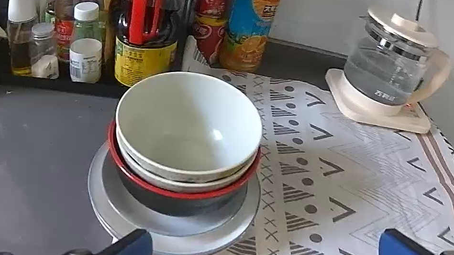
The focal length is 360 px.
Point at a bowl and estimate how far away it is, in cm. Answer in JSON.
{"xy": [187, 127], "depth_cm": 42.0}
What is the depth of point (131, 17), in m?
0.454
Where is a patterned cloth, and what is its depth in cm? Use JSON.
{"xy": [338, 181], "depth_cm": 53.9}
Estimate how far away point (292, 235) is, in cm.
44.7
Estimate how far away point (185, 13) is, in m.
0.456
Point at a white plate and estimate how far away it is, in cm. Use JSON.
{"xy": [169, 248], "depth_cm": 33.8}
